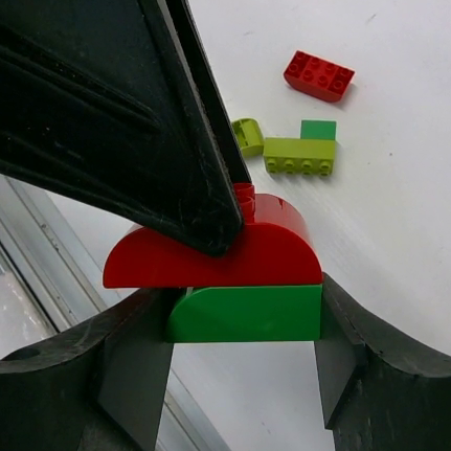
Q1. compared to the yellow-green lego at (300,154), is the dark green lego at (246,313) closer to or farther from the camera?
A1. closer

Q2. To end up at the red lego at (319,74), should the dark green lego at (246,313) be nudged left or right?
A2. right

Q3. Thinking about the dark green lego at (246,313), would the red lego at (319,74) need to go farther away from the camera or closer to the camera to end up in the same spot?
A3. closer

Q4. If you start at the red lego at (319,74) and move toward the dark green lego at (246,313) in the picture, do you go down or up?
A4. down

